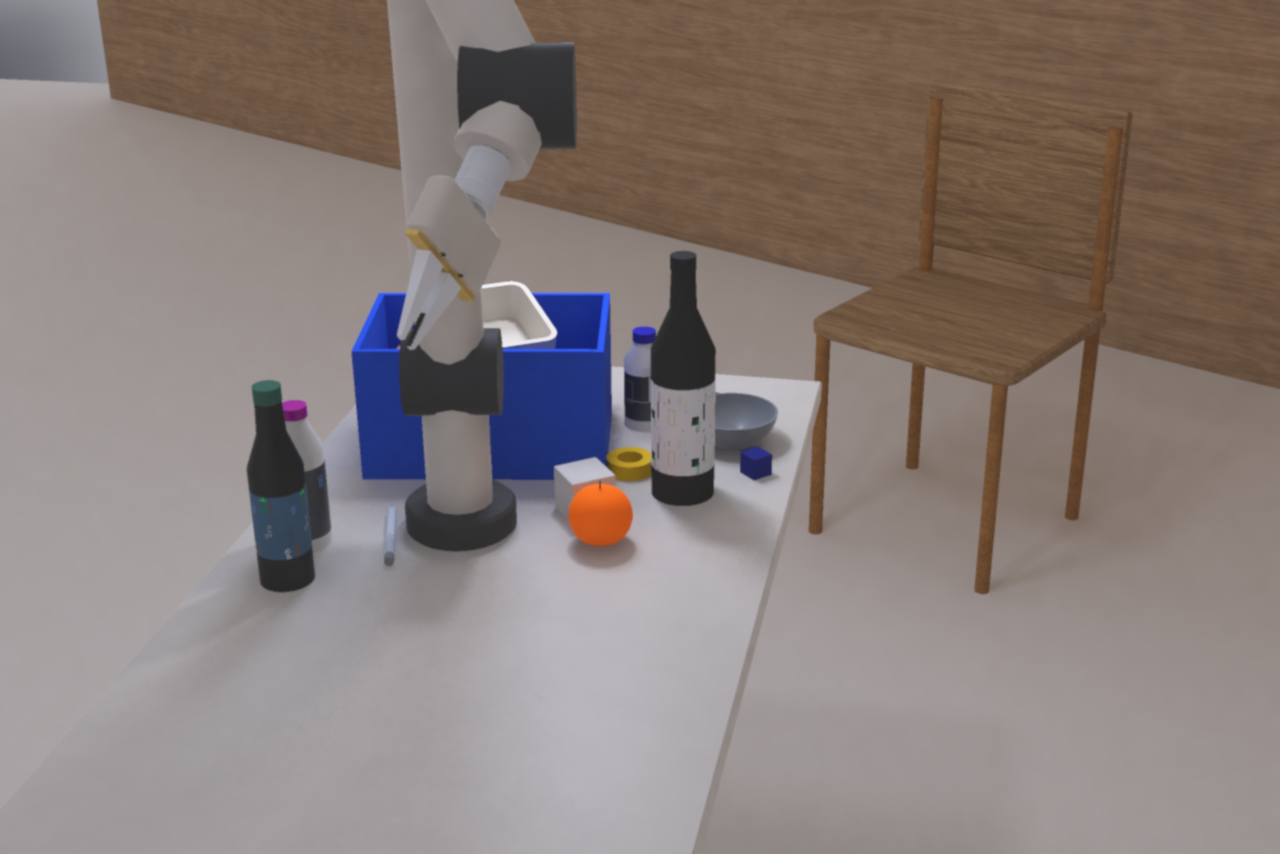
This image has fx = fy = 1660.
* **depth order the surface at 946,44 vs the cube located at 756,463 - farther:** The surface at 946,44
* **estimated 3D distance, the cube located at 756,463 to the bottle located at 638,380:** 21 cm
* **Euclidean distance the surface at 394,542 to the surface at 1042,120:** 182 cm
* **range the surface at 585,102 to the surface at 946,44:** 129 cm
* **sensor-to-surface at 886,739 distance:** 274 cm
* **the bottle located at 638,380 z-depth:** 214 cm
